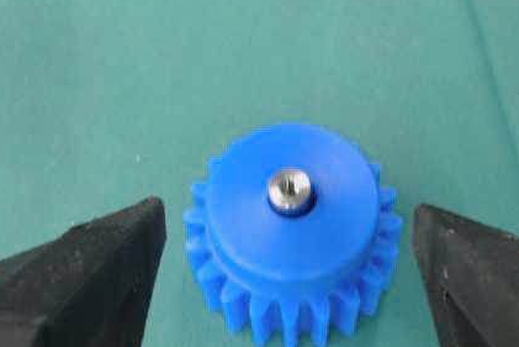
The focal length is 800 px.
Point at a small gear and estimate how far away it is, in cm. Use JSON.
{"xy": [294, 227], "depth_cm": 21.9}
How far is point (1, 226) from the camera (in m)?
0.27
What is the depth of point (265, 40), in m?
0.30
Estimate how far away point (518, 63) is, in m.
0.30
